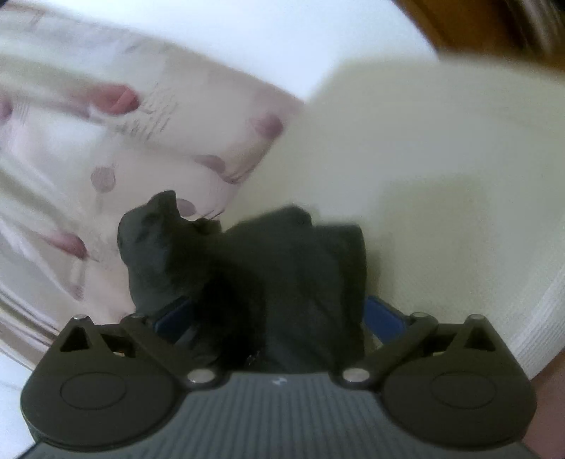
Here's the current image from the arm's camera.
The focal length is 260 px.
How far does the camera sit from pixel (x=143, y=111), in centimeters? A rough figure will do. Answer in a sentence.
From the lens, pixel (x=143, y=111) is about 50 cm away.
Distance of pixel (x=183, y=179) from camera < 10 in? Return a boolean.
False
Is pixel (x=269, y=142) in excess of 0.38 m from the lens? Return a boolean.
True
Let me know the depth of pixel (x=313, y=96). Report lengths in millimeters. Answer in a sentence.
Seen from the camera, pixel (x=313, y=96) lies at a depth of 604 mm.
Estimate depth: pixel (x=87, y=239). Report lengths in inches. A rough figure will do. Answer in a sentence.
From the lens, pixel (x=87, y=239) is about 24 in away.
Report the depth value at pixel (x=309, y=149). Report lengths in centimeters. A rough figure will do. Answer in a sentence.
In this image, the depth of pixel (x=309, y=149) is roughly 49 cm.
